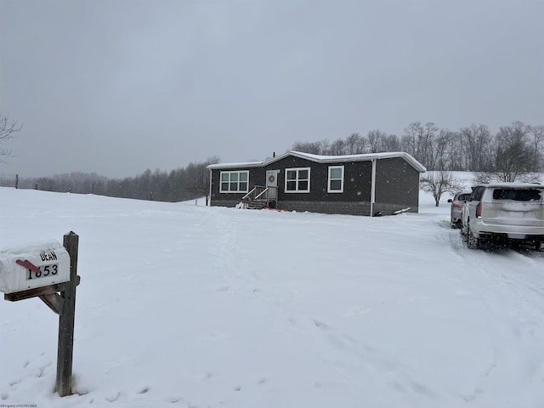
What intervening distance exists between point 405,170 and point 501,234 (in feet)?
49.8

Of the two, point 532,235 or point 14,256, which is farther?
point 532,235

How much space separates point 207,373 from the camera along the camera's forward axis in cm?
269

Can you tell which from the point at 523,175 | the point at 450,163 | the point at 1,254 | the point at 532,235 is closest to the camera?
the point at 1,254

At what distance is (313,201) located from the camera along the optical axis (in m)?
21.1

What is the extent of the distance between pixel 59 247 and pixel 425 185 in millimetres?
42736

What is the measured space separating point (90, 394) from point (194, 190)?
173 feet

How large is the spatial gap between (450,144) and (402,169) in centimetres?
5797

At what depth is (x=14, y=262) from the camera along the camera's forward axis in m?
2.11

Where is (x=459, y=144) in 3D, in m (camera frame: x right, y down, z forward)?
(38.96, -12.28, 72.31)

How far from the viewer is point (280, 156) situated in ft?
73.7

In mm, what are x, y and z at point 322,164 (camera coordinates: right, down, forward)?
(3033, -2370, 20859)

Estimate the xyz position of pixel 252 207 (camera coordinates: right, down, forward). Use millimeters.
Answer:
(-1182, 236, 21500)

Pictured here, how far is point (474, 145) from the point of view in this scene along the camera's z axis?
238 feet

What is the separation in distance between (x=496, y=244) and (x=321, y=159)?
1226 centimetres

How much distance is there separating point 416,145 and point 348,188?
60191 millimetres

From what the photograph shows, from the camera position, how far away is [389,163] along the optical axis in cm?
2047

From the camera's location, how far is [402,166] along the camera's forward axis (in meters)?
22.0

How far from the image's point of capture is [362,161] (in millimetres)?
19250

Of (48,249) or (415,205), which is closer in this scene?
(48,249)

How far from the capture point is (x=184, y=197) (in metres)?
79.2

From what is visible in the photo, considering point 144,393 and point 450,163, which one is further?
point 450,163

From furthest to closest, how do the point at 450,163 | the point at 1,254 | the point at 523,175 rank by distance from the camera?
the point at 450,163
the point at 523,175
the point at 1,254
